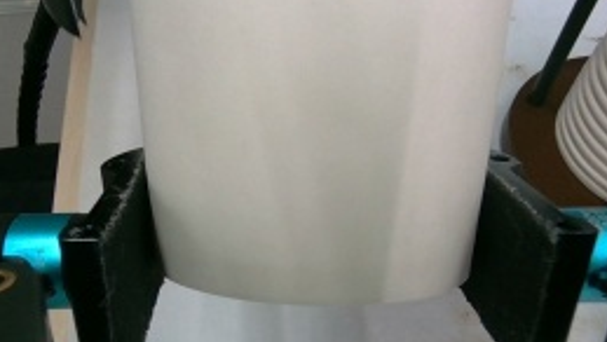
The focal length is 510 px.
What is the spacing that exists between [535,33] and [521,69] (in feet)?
0.094

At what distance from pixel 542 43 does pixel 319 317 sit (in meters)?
0.185

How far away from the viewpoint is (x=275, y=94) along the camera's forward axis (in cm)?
7.1

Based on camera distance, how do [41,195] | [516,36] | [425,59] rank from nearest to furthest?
[425,59], [516,36], [41,195]

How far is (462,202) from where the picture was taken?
83 mm

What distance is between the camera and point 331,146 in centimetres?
7.2

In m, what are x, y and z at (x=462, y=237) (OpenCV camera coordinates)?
(0.026, 0.011, 0.086)

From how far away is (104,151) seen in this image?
22.7 centimetres

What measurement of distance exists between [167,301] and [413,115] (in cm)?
14.0

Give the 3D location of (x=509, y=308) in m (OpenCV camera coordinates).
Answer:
(0.034, 0.023, 0.086)

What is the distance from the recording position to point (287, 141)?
0.072 meters

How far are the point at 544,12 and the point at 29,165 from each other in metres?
0.411

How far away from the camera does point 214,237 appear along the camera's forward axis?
7.8 centimetres

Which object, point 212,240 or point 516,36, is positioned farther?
point 516,36

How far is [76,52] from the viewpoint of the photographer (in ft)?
0.881

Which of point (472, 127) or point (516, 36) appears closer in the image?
point (472, 127)

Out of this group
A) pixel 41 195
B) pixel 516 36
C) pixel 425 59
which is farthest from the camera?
pixel 41 195

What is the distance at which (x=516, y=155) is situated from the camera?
0.213 metres

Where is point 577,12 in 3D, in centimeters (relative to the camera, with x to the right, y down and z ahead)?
(9.7, -5.6, 19.4)

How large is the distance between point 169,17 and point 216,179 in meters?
0.024

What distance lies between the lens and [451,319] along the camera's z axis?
0.596 ft

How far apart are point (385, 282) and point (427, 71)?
3.2 cm

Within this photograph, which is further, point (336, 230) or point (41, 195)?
point (41, 195)
